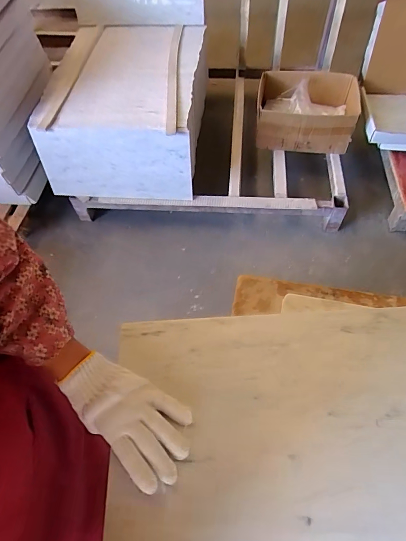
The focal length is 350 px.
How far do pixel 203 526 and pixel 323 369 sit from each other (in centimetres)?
23.0

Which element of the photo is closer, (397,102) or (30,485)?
(30,485)

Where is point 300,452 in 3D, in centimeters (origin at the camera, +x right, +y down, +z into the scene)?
(11.4, 21.4, 41.5)

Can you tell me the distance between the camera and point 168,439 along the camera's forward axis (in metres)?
0.415

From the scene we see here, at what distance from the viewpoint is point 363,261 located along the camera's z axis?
1659 mm

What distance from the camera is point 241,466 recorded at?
1.344ft

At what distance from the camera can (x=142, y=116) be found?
1355 millimetres

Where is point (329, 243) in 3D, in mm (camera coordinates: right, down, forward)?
(584, -126, 1624)

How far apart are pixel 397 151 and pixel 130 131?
1135mm

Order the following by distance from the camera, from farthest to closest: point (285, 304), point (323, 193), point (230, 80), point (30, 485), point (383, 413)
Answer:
point (230, 80)
point (323, 193)
point (285, 304)
point (383, 413)
point (30, 485)

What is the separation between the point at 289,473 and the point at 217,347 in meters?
0.169

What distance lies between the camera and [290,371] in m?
0.464

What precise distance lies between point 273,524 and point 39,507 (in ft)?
0.820

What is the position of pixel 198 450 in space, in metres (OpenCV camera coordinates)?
(-0.006, 0.213, 0.418)

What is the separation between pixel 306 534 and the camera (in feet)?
1.223

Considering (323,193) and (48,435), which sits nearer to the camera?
(48,435)

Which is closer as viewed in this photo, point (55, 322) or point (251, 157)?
point (55, 322)

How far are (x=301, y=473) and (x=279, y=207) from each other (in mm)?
1217

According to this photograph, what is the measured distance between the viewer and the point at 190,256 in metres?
1.585

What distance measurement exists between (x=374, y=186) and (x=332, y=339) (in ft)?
4.480

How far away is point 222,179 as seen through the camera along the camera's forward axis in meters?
1.781

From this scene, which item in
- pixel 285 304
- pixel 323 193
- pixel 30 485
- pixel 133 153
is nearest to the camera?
pixel 30 485

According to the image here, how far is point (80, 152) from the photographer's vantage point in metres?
1.400
